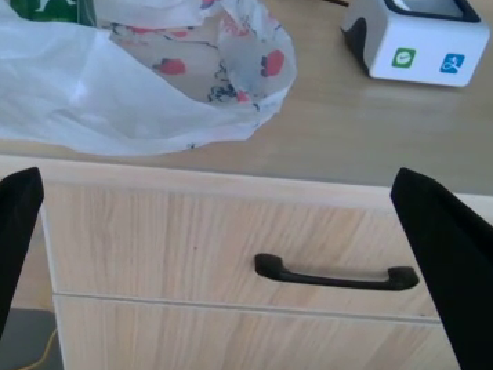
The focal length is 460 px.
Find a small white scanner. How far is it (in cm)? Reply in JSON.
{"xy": [414, 26], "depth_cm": 37.9}
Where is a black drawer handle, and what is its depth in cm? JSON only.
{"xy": [337, 282], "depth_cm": 33.6}
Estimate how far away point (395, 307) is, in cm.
38.4
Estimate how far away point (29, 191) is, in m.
0.12
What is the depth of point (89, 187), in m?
0.30
